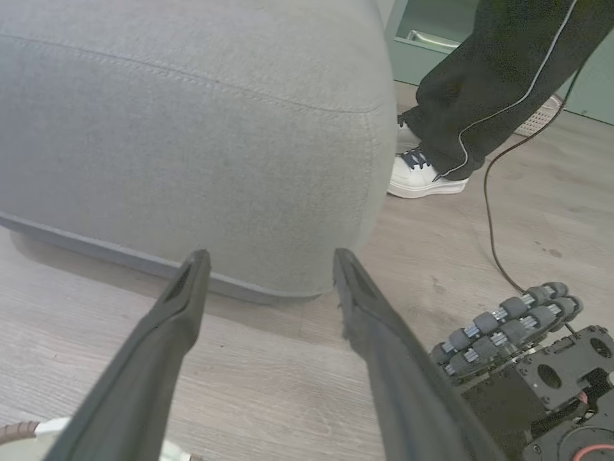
The photo places the grey seat at [160, 129] at a depth of 25.3 cm.
Seen from the camera, the spot at pixel [268, 41] lies at a depth of 27.0 cm.
The range from the camera to the dark trouser leg at [487, 77] is 62.2 cm.
